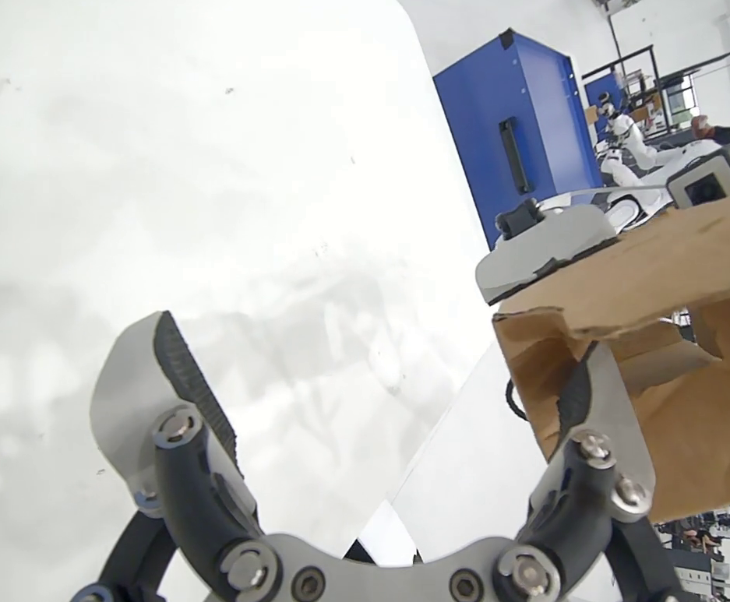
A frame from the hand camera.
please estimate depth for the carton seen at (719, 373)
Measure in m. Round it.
I'd estimate 0.09 m.
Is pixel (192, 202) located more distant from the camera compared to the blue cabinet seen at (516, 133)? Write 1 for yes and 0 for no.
0
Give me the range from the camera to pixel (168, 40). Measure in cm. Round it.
Approximately 32 cm.
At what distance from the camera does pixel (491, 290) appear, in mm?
Estimated at 167 mm.
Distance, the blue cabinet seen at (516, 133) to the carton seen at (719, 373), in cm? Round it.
Just about 69 cm.
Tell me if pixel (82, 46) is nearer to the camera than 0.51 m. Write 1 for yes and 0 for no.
1
